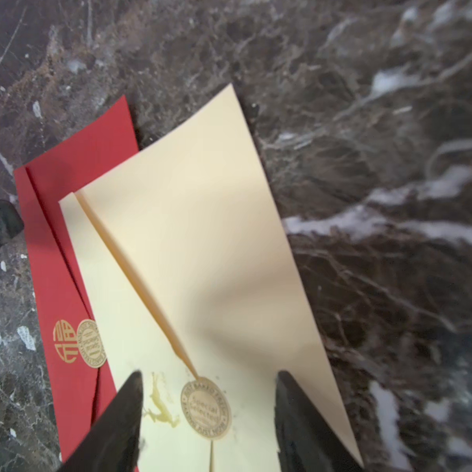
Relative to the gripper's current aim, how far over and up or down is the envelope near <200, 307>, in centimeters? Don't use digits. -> left: zero centimetres; up: one centimetre
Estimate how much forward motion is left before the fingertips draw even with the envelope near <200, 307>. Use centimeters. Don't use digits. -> three centimetres
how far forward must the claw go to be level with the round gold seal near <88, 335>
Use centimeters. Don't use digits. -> five centimetres
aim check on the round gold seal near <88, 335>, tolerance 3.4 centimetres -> no
